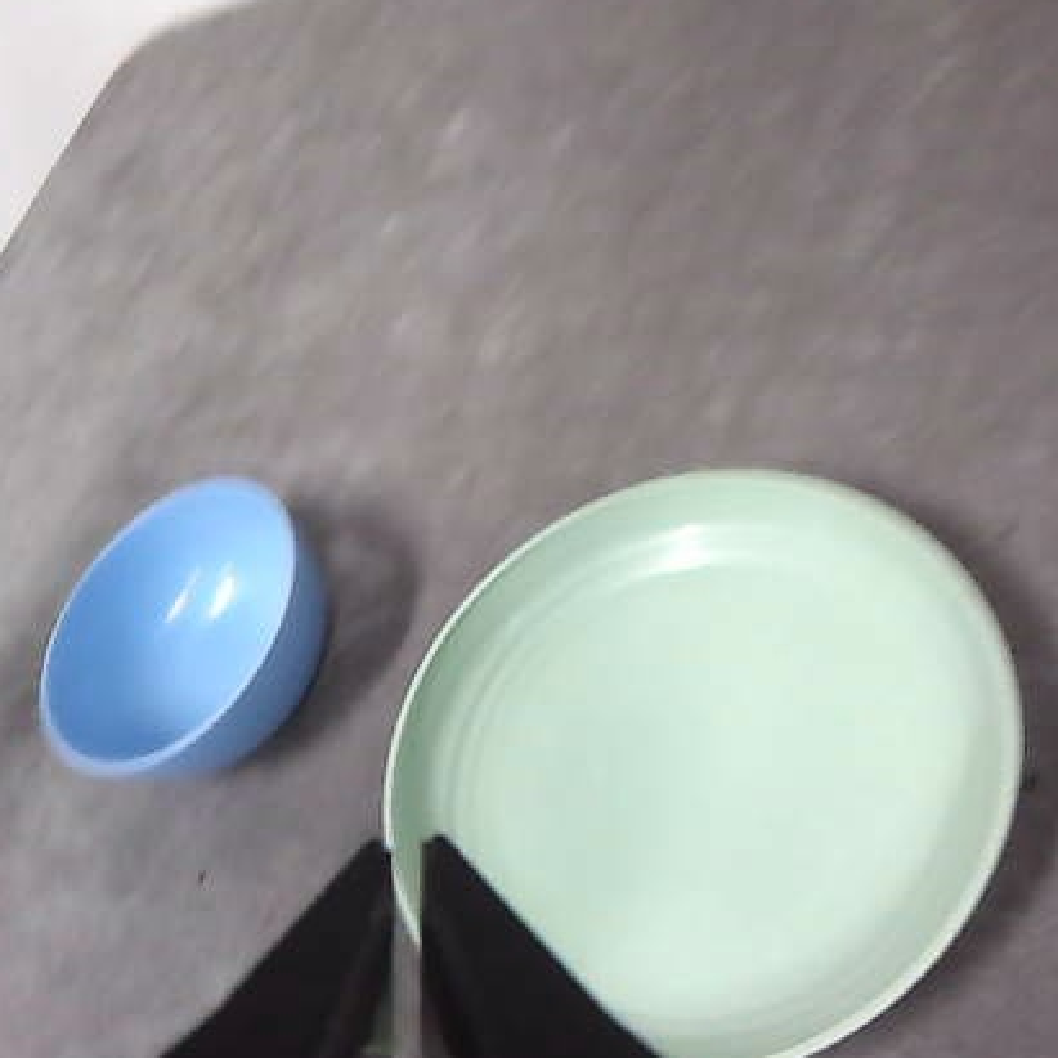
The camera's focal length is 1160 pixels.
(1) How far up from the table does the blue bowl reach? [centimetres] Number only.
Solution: 5.4
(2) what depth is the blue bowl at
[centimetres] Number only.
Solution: 52.9
